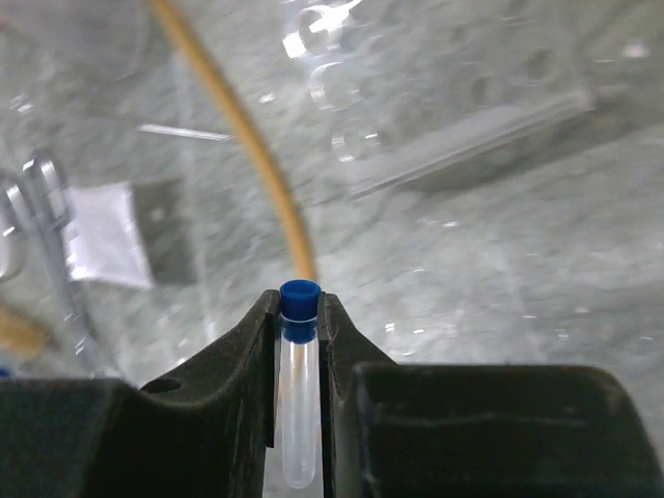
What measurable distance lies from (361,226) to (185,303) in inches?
4.91

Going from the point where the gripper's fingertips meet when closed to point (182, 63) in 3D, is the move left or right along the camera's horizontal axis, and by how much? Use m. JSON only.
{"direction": "left", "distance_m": 0.062}

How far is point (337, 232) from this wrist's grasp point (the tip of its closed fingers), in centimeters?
6.0

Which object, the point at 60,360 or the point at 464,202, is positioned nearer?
the point at 464,202

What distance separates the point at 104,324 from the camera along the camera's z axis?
30.3cm

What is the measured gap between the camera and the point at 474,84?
158mm

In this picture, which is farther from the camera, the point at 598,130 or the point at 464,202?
the point at 464,202

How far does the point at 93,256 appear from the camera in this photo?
27.9cm

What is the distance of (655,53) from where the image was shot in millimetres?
135

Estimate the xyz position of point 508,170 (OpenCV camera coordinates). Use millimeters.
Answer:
(64, -28, 163)

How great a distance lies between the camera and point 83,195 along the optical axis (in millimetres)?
266

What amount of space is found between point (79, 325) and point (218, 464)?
30.9 cm

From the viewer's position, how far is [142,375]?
301mm

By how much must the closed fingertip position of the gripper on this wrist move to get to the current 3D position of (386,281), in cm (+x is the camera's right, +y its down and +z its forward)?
(3.3, -0.4, 5.0)

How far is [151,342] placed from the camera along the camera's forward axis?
0.285 m

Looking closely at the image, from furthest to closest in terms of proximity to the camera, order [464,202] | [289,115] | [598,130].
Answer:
1. [289,115]
2. [464,202]
3. [598,130]

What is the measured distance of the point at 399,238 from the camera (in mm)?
189

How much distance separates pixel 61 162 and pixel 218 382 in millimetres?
256

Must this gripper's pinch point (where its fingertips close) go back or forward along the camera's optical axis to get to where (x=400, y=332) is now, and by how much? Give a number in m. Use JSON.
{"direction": "forward", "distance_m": 0.054}

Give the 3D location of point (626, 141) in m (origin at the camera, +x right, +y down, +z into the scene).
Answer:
(0.094, -0.034, 0.146)

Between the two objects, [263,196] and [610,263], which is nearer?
[610,263]

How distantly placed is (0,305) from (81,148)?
0.189m

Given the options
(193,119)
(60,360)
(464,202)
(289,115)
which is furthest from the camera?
(60,360)

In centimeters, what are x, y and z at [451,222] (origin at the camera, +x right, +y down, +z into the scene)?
(4.7, -1.0, 17.8)

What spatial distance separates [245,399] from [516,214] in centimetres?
13.1

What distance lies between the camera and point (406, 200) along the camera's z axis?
18.3cm
